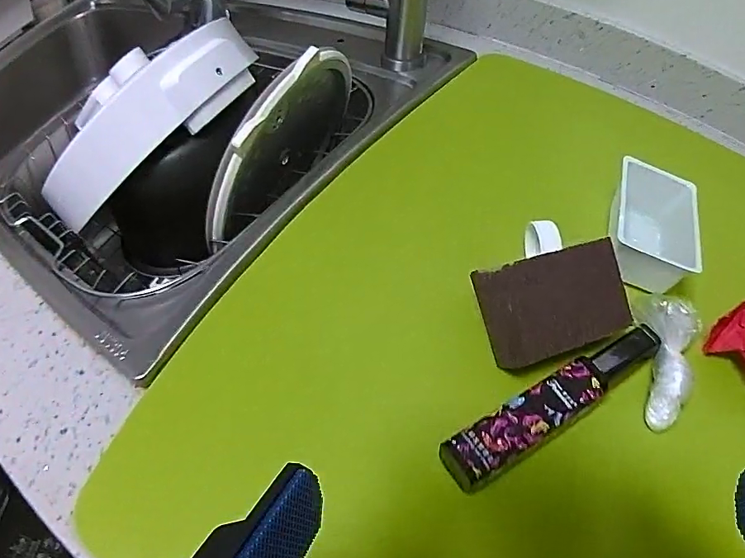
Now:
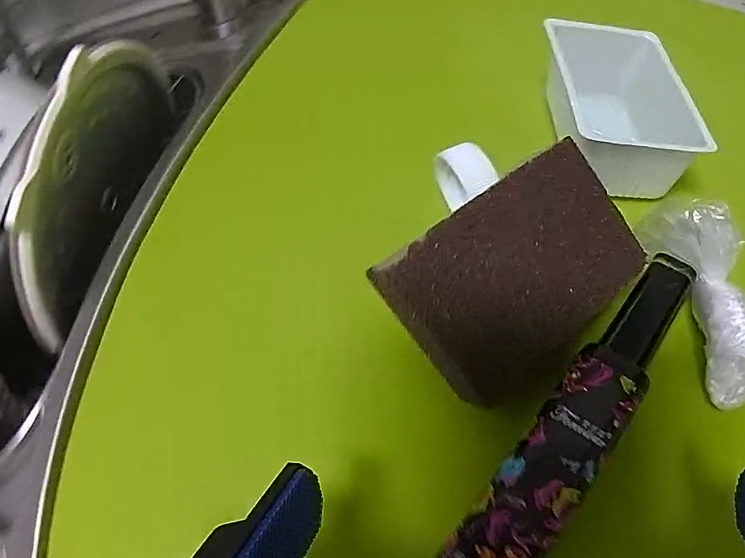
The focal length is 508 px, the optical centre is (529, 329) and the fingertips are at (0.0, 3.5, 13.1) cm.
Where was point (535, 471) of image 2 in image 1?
[528, 406]
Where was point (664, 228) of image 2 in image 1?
[649, 309]
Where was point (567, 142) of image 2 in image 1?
[607, 240]
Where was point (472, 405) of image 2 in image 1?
[502, 370]
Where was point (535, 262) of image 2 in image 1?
[567, 300]
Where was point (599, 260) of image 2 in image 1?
[604, 313]
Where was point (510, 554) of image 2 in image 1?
[499, 443]
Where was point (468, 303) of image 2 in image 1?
[523, 308]
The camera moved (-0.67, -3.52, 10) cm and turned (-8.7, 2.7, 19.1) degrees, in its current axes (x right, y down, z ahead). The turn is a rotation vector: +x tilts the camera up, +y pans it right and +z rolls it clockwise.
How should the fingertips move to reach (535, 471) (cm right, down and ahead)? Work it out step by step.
Match in image 1: (528, 406)
Lens distortion: small
Corrected for the turn = (528, 406) rotated by (8.7, -2.7, -19.1) degrees = (517, 330)
Disparity in y = 330 − 471 = -141 px
Pixels from centre = 330 − 329 = 1 px
Depth = (focal length × move down − pixels from centre × move ahead) ÷ disparity = (508 × (-3.52) − 1 × 10) ÷ (-141) = (-1788.16 − 10) ÷ (-141) = -1798.16 ÷ (-141) = 12.8 cm
Right of the camera = (x − centre x) × depth ÷ focal length = (535 − 529) × 12.8 ÷ 508 = 0.2 cm
Down from the camera = (y − centre y) × depth ÷ focal length = (471 − 329) × 12.8 ÷ 508 = 3.6 cm
From the fingertips = (right, down, depth) − fingertips = (0.2, 3.6, 12.8) − (0.0, 3.5, 13.1) = (0.2, 0.1, -0.3) cm
Between the fingers? yes
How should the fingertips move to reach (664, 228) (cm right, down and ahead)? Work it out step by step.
Match in image 1: (649, 309)
Lens distortion: small
Corrected for the turn = (649, 309) rotated by (8.7, -2.7, -19.1) degrees = (601, 198)
Disparity in x = 601 − 664 = -63 px
Pixels from centre = 601 − 529 = 72 px
Depth = (focal length × move right − pixels from centre × move ahead) ÷ disparity = (508 × (-0.67) − 72 × 10) ÷ (-63) = (-340.36 − 720) ÷ (-63) = -1060.36 ÷ (-63) = 16.8 cm
Right of the camera ≈ 4.7 cm
Down from the camera ≈ -3.5 cm
From the fingertips = (right, down, depth) − fingertips = (4.7, -3.5, 16.8) − (0.0, 3.5, 13.1) = (4.7, -7.0, 3.7) cm
Between the fingers? no
